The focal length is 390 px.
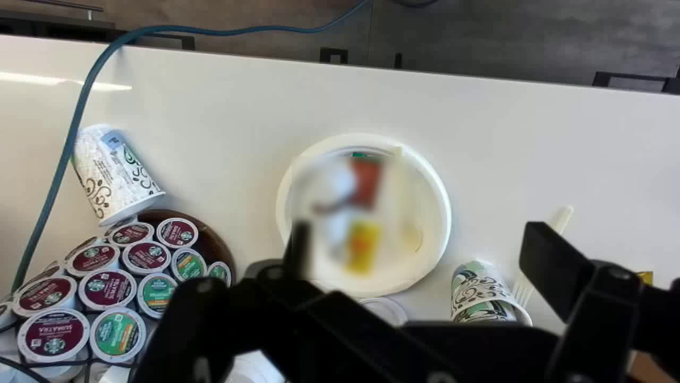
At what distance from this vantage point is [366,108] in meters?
0.475

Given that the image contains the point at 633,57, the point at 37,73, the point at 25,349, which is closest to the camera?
the point at 25,349

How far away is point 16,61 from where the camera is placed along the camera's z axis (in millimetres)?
527

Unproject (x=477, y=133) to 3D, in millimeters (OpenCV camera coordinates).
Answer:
(161, -72, 466)

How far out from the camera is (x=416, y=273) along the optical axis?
521mm

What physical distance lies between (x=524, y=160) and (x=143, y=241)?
475 millimetres

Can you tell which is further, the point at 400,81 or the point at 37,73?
the point at 37,73

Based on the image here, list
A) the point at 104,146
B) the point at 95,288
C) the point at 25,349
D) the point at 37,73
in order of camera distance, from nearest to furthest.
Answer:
the point at 25,349, the point at 95,288, the point at 104,146, the point at 37,73

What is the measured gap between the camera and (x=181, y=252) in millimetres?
493

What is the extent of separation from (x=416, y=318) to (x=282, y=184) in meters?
0.272

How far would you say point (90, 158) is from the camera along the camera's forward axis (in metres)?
0.482

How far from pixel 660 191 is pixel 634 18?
3.210ft

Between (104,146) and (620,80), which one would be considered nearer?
(104,146)

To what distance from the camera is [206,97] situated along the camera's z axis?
0.501 m

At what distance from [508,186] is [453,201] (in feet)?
0.223

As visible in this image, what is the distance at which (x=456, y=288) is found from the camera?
1.644 ft

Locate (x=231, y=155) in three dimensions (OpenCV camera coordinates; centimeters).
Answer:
(-14.8, -5.0, 52.2)

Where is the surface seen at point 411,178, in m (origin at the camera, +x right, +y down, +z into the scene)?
(0.087, -0.018, 0.490)

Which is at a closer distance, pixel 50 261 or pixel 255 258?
pixel 255 258

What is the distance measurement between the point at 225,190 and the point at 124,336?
21.2 cm

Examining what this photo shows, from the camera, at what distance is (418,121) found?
0.471 metres

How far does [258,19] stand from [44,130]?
0.900 metres

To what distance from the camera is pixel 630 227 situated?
476mm
